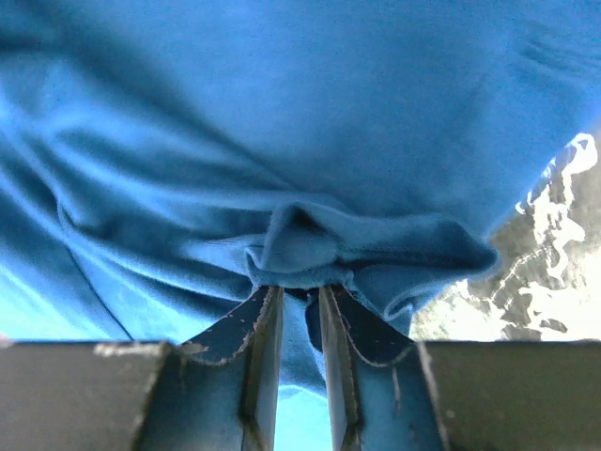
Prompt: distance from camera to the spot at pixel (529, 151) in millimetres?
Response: Around 112 millimetres

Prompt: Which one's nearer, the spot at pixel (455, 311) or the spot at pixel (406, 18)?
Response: The spot at pixel (406, 18)

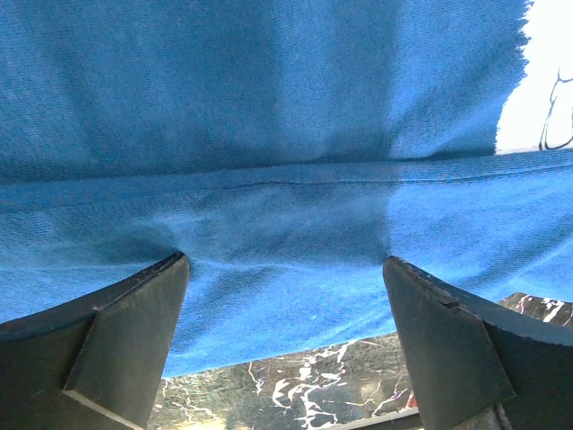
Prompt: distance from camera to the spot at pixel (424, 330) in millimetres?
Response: Around 105 millimetres

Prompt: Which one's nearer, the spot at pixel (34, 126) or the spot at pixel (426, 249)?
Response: The spot at pixel (34, 126)

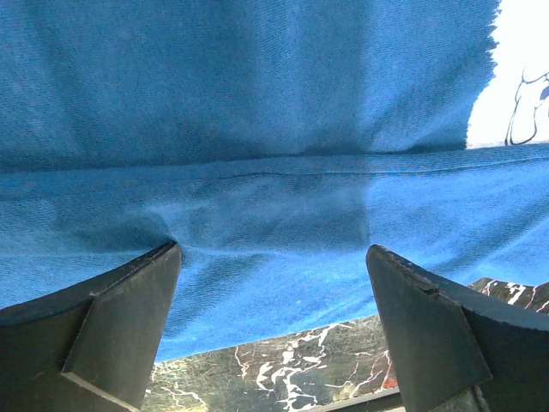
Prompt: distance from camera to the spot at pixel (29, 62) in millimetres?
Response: Around 95 millimetres

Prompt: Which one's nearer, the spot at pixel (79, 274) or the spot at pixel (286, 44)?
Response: The spot at pixel (286, 44)

